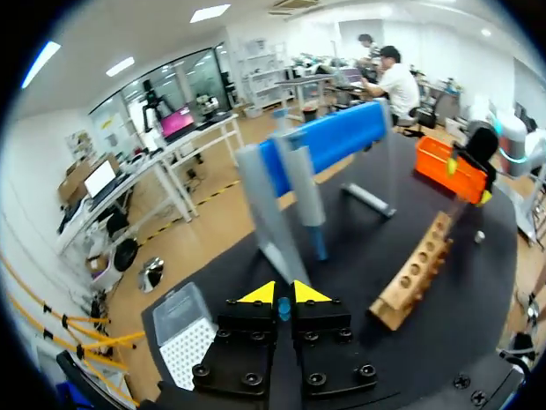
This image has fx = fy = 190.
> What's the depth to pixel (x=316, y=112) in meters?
2.69
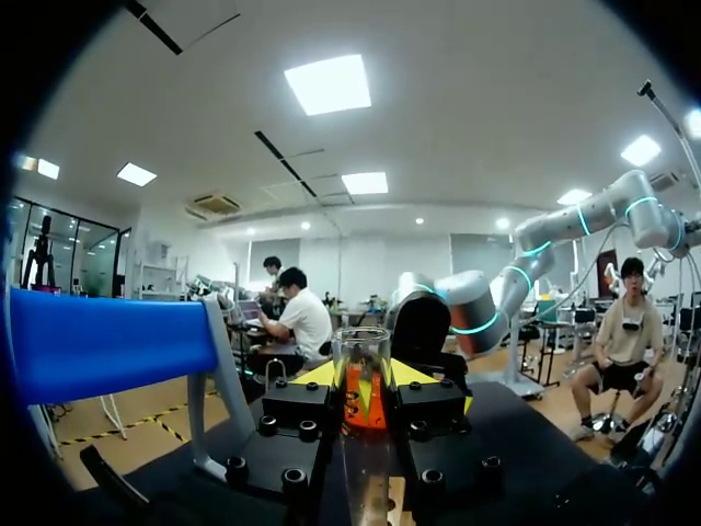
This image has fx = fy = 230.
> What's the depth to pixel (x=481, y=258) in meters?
5.10
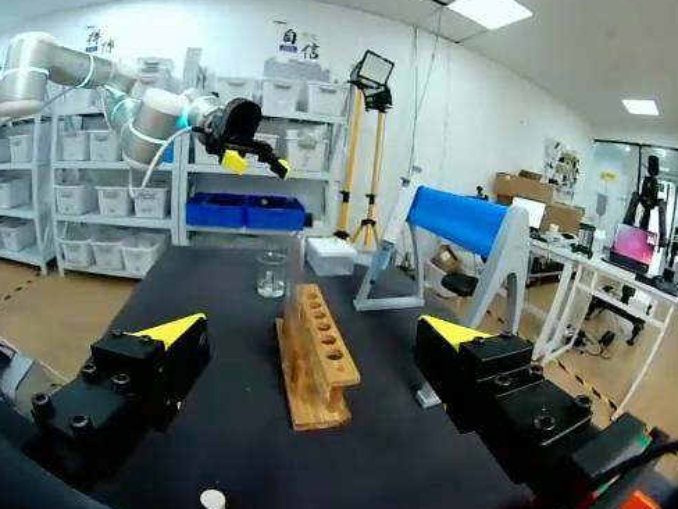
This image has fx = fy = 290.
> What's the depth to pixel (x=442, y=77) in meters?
2.58
